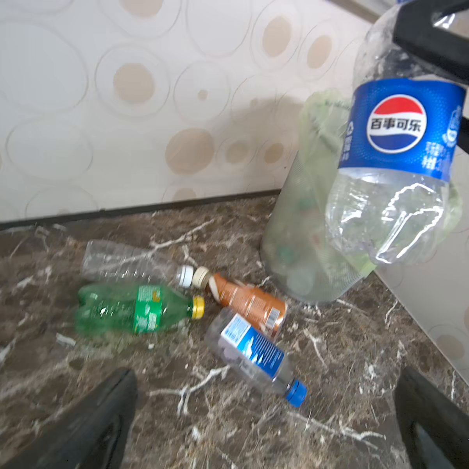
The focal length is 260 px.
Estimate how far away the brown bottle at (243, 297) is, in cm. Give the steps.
Physical size: about 16.3 cm
Edges: (199, 267), (282, 323)
Apparent size = sqrt((282 - 199)^2 + (323 - 267)^2) = 100 px
Depth = focal length * physical size / apparent size = 260 * 16.3 / 100 = 42.4 cm
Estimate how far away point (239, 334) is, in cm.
37.5
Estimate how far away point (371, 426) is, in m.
0.420
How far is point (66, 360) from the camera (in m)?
0.326
